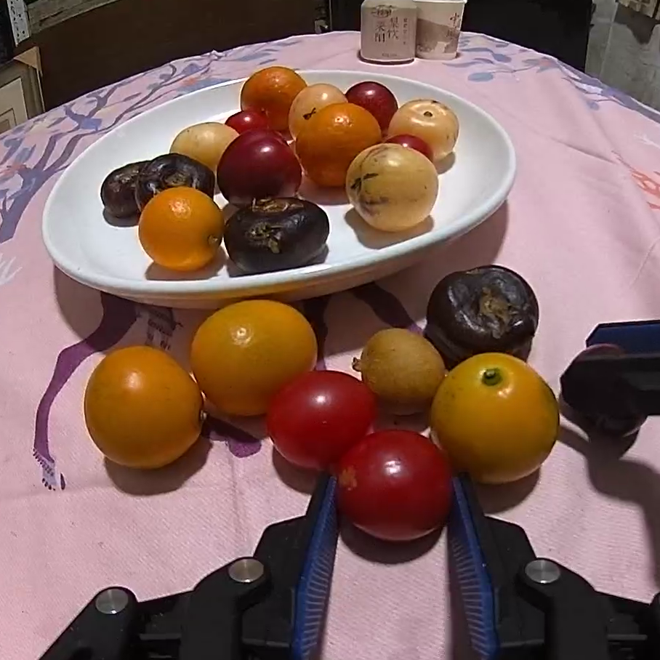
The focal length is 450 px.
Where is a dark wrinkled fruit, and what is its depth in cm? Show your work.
Position in the image: (483, 315)
Opposite edges: (426, 322), (539, 308)
Span in pixels = √((539 - 426)² + (322 - 308)²) = 114 px
Real span ≈ 4.1 cm
Distance from the camera = focal length · real span / span in pixels = 450 · 4.1 / 114 = 16.2 cm
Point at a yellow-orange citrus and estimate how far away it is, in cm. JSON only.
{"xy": [493, 417], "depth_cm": 11.1}
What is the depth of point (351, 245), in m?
0.189
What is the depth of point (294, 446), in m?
0.120
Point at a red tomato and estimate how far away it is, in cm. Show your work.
Position in the image: (395, 496)
Opposite edges: (337, 485), (452, 485)
Span in pixels = 452 - 337 = 115 px
Real span ≈ 2.9 cm
Distance from the camera = focal length · real span / span in pixels = 450 · 2.9 / 115 = 11.3 cm
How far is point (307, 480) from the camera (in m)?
0.131
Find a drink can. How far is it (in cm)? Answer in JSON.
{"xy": [388, 27], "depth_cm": 39.0}
